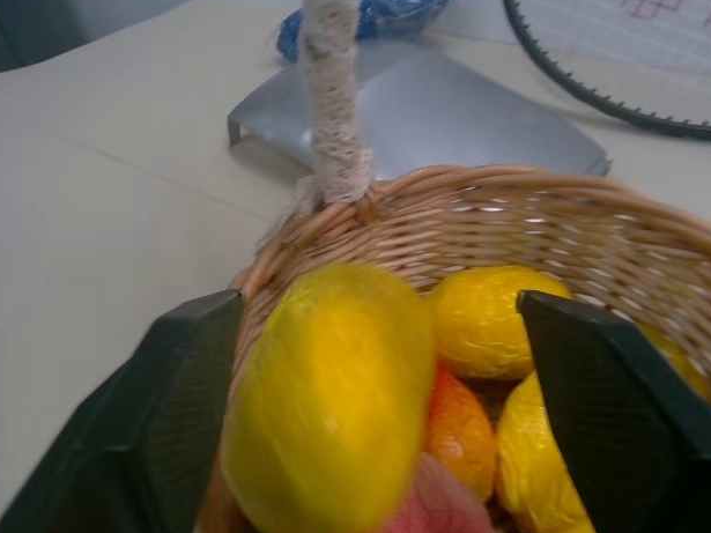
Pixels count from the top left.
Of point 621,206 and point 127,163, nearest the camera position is point 621,206.
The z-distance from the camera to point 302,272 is 18.7 centimeters.
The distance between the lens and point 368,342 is 12.4 centimeters.
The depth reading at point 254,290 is 16.1 centimeters.
